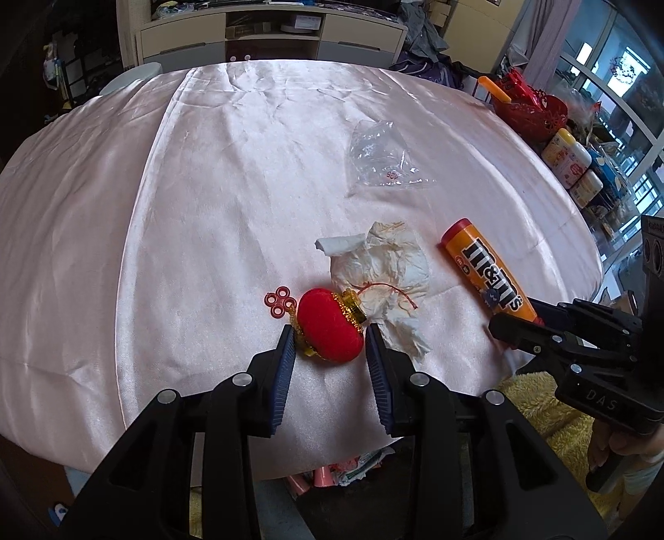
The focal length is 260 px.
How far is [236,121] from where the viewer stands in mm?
209

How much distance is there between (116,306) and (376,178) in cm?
20.9

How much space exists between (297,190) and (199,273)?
0.295 feet

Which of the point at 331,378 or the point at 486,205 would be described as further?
the point at 486,205

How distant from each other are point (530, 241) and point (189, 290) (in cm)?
30.5

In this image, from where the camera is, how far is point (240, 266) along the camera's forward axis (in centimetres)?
14.0

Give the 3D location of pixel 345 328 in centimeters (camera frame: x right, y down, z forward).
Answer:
(0.5, 2.5, 10.3)

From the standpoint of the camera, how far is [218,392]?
0.07 meters

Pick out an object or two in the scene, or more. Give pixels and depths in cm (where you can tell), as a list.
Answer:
- white cabinet (270, 37)
- red basket (530, 108)
- red velvet lantern ornament (327, 327): 10.1 cm
- crumpled white tissue (385, 266): 12.8 cm
- yellow fluffy cloth (539, 407)
- clear plastic bag (382, 155)

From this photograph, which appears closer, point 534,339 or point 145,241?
point 534,339

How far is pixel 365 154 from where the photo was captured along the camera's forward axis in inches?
8.48

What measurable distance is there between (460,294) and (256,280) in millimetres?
133

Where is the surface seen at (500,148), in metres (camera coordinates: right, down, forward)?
(0.270, -0.190, 0.313)

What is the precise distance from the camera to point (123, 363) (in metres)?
0.09

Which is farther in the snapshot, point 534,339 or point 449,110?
point 449,110

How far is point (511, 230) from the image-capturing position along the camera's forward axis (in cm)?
21.1

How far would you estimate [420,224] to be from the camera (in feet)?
0.61

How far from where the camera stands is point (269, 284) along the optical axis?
138mm
